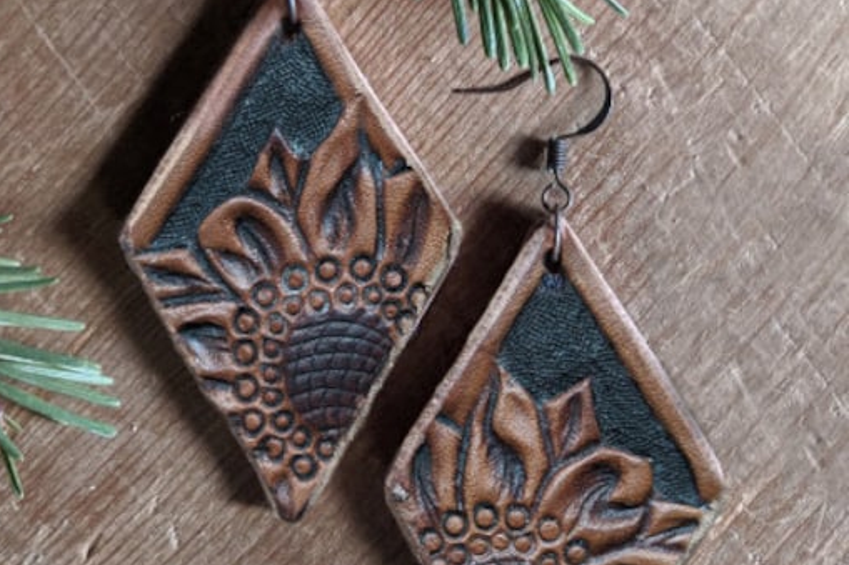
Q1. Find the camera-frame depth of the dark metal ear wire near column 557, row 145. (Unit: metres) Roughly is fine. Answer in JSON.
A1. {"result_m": 0.22}

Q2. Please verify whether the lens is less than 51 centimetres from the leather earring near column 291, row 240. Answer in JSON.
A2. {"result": true}

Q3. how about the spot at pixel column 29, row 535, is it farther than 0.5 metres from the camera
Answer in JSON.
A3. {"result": false}

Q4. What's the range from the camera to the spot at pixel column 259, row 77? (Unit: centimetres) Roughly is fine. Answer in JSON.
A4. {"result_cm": 21}

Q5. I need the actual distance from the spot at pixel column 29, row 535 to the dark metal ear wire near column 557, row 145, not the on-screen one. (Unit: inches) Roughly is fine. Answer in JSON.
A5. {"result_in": 3}

